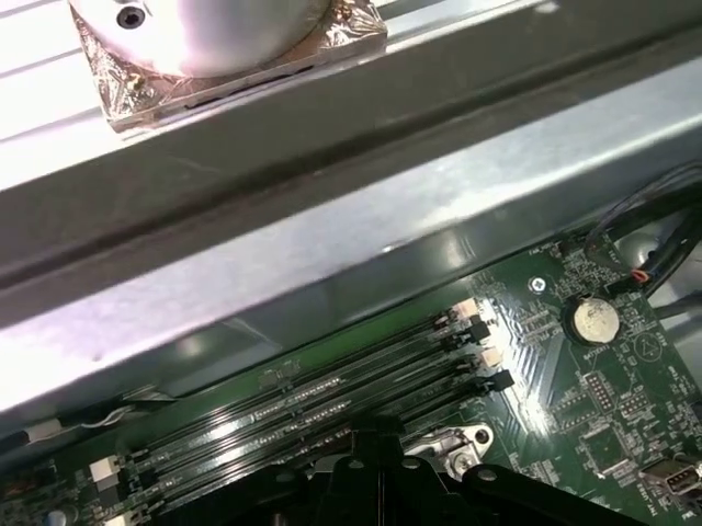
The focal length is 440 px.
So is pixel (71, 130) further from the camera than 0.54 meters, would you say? No
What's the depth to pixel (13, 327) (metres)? 0.037 meters from the camera.
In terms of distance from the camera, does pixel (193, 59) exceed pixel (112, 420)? Yes
